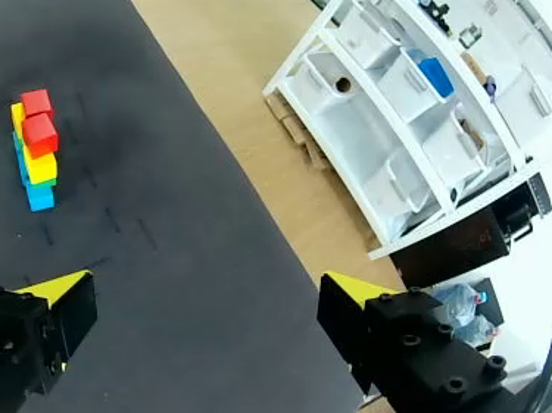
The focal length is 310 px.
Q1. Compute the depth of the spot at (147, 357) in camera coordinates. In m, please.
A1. 0.305

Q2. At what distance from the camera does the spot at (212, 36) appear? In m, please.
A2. 1.693

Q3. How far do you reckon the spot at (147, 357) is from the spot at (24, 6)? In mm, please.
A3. 652

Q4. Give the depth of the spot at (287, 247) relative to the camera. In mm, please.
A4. 471

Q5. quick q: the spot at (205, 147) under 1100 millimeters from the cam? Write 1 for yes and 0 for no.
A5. 1

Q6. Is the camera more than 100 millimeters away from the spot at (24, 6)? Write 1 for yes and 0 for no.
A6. 1

